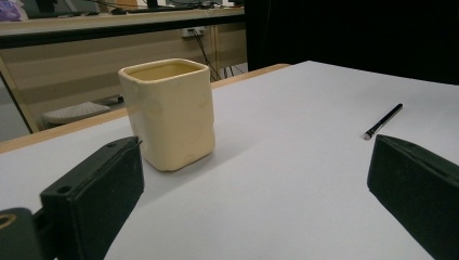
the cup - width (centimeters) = 9.8
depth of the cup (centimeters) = 22.3
